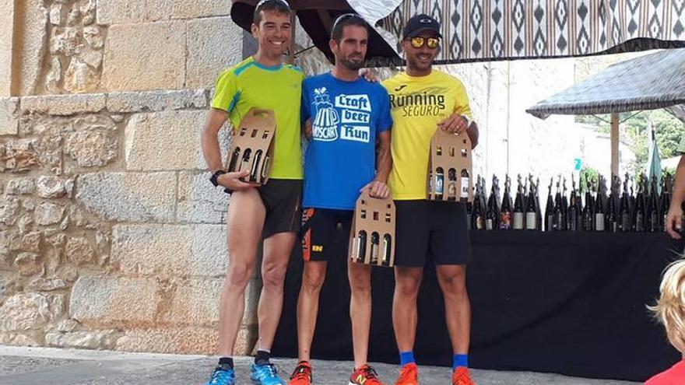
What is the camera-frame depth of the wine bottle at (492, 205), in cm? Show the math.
Opposite edges: (493, 174), (493, 229)
Real size parallel to the image plane ≈ 36.0 cm
Size in pixels = 229 − 174 = 55 px
Focal length ≈ 790 px
Depth = focal length × real size ÷ size in pixels = 790 × 36.0 ÷ 55 = 517.1 cm
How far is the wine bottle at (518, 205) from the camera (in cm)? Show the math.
Opposite edges: (518, 175), (518, 229)
Real size parallel to the image plane ≈ 34.8 cm
Size in pixels = 229 − 175 = 54 px
Depth = focal length × real size ÷ size in pixels = 790 × 34.8 ÷ 54 = 509.1 cm
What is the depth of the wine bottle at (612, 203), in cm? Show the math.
Opposite edges: (613, 175), (610, 232)
Real size parallel to the image plane ≈ 35.3 cm
Size in pixels = √((613 − 610)² + (232 − 175)²) = 57 px
Depth = focal length × real size ÷ size in pixels = 790 × 35.3 ÷ 57 = 489.2 cm
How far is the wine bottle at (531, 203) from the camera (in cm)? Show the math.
Opposite edges: (531, 176), (531, 230)
Real size parallel to the image plane ≈ 34.4 cm
Size in pixels = 230 − 176 = 54 px
Depth = focal length × real size ÷ size in pixels = 790 × 34.4 ÷ 54 = 503.3 cm
